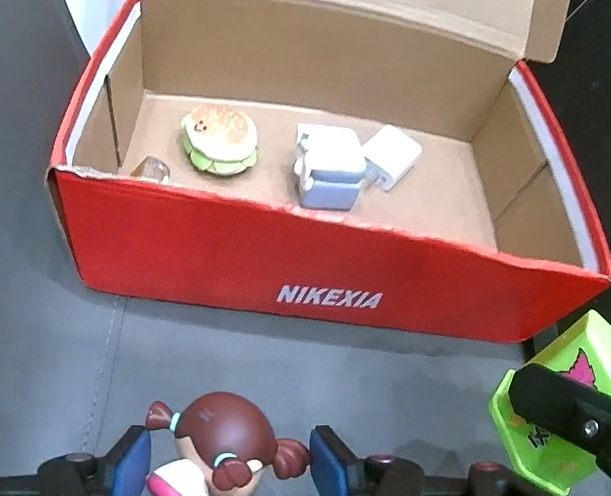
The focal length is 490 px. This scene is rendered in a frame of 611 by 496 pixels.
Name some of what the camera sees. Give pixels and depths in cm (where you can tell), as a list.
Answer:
- white charger [397, 154]: 35.9 cm
- grey-blue adapter [332, 166]: 31.1 cm
- open red shoebox [302, 271]: 23.9 cm
- burger toy [219, 137]: 32.7 cm
- small doll [221, 456]

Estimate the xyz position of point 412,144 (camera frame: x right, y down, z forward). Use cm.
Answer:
(8.7, -8.4, 36.7)

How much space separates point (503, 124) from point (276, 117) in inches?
7.46

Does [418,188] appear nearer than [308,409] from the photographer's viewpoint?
No

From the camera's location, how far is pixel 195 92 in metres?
0.381

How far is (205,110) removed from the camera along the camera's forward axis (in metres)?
0.336

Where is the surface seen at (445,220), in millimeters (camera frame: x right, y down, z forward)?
(110, -24, 358)

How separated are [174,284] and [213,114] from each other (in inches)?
5.63

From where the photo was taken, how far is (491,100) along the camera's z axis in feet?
1.217

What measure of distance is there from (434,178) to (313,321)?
17.2cm

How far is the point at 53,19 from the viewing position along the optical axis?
0.848 ft

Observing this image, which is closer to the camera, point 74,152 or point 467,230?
point 74,152

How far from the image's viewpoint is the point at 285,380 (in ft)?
0.882

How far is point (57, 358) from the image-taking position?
0.240 meters

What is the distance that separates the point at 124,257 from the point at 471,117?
311mm

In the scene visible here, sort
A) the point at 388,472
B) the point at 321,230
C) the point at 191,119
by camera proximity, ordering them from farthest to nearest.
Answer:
the point at 191,119
the point at 321,230
the point at 388,472

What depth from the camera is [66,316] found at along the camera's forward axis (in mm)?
251

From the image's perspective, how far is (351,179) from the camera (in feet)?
1.041
